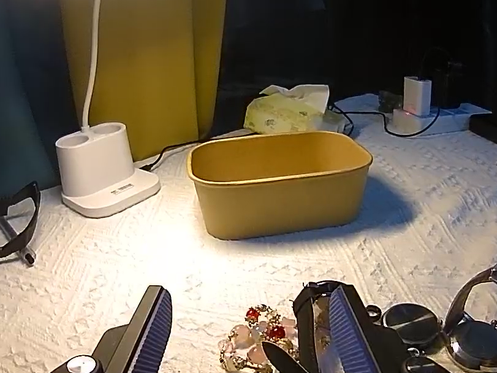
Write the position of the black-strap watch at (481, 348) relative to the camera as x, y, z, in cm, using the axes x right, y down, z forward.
(13.5, 8.9, 17.7)
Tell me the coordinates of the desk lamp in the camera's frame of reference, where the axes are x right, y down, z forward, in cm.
(-16.9, -1.8, 40.1)
